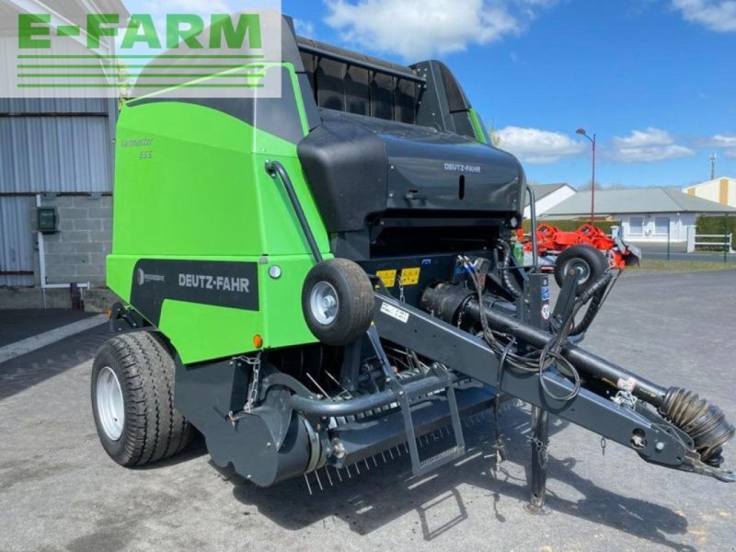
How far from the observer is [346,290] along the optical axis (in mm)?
2773

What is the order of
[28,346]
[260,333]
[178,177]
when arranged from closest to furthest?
[260,333] < [178,177] < [28,346]

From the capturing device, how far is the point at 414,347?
126 inches

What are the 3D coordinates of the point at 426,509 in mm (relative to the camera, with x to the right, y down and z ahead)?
(320, 1276, 3471)

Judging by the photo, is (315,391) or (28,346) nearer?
(315,391)

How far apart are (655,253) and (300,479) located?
29832mm

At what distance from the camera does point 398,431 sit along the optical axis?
10.5 feet

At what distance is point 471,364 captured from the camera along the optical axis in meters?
3.12

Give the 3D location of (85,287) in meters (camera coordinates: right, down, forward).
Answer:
(-5.00, 0.20, 11.21)

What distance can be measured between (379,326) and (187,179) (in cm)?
136

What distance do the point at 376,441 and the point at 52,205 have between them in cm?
1007

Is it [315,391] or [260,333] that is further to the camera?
[315,391]

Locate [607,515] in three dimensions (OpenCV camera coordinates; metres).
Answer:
(1.28, 1.28, 3.38)

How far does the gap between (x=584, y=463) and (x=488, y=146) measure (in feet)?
7.13

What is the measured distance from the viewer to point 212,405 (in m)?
3.43

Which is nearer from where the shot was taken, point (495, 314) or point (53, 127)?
point (495, 314)

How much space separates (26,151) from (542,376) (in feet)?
36.7

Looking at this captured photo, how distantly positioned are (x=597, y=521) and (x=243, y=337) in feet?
6.79

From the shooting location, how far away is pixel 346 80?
450 cm

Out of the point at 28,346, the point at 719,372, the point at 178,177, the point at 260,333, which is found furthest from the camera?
the point at 28,346

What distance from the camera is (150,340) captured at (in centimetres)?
405

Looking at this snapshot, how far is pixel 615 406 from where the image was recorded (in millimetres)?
2863

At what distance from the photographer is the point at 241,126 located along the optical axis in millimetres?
3203
